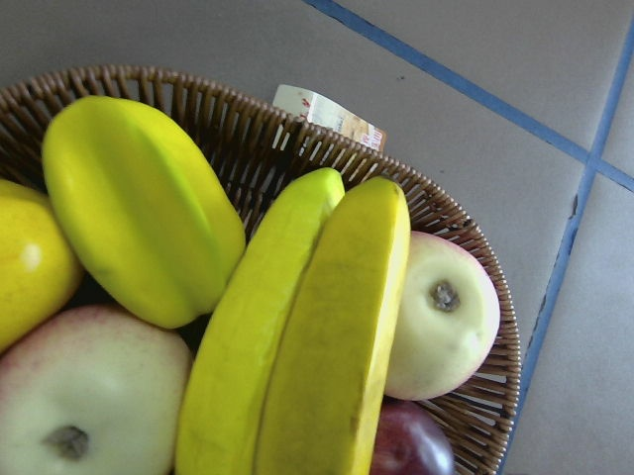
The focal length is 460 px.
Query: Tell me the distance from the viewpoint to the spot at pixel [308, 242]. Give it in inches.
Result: Approx. 6.4 inches.
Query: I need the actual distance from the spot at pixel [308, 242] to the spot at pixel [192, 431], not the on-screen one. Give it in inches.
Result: Approx. 3.0 inches.
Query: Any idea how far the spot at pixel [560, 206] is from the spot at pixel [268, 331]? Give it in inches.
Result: Approx. 10.0 inches.
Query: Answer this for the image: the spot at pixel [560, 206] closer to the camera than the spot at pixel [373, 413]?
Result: Nope.
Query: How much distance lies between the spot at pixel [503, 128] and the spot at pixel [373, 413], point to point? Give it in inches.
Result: Approx. 9.4 inches.
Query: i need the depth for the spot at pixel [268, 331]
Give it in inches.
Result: Approx. 5.9 inches.
